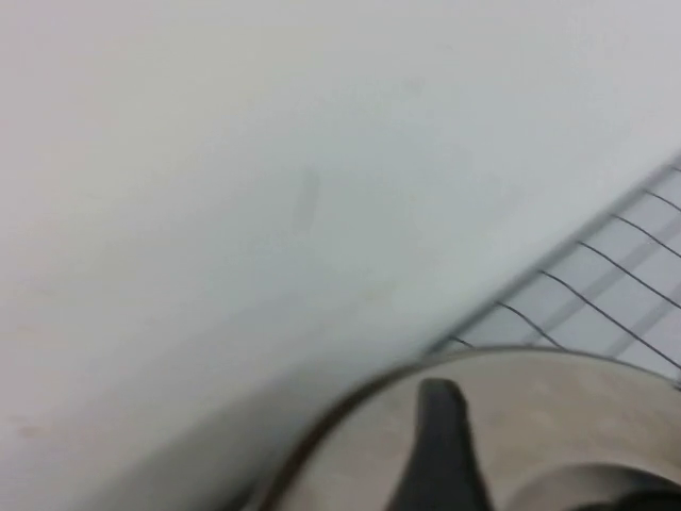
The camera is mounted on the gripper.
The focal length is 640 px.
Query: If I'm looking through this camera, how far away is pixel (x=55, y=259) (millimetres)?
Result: 195 millimetres.
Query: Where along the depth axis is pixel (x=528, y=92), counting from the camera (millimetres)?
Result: 307 millimetres.
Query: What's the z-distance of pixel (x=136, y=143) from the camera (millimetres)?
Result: 189 millimetres.
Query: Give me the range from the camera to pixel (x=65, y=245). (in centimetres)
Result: 19.4 centimetres.
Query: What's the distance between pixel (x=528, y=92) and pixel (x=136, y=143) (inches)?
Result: 7.7 inches.
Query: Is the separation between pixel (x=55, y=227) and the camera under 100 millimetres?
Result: No.
